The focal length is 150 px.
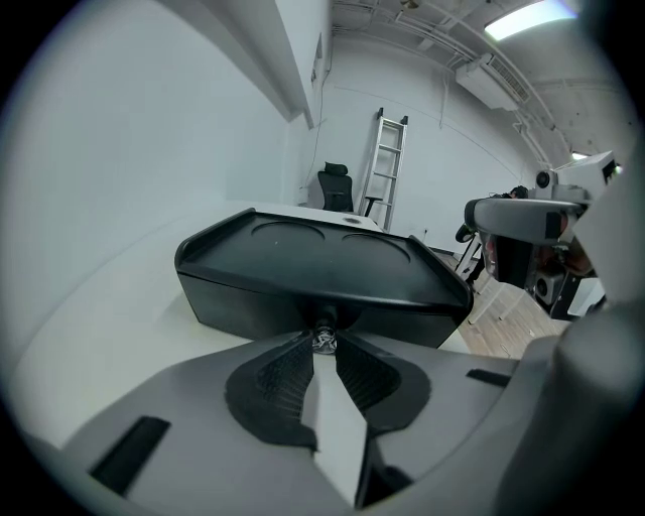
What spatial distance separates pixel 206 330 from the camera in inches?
4.59

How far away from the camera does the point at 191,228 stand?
0.30 metres

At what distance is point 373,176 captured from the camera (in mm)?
2009

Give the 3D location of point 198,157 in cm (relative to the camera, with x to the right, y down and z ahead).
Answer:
(-39.4, -31.2, 34.9)

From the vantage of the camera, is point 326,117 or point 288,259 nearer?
point 288,259

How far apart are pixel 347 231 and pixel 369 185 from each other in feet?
7.11

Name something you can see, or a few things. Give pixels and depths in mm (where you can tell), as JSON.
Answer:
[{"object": "small packet", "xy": [326, 341], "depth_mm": 99}, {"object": "ceiling strip light", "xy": [529, 18]}]

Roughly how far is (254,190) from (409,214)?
236.3 cm

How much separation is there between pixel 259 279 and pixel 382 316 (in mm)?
93

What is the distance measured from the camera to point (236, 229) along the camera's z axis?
15.5 cm

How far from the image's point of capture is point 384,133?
1705 millimetres

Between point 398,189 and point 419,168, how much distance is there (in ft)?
1.61

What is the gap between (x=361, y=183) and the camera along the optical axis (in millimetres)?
2064

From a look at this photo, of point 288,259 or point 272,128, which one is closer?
point 288,259

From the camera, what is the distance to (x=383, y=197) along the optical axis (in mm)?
2142

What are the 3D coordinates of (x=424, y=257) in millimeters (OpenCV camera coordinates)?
(118, 1, 157)

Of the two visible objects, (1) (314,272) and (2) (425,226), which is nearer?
(1) (314,272)

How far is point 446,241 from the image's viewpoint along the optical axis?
2482 millimetres
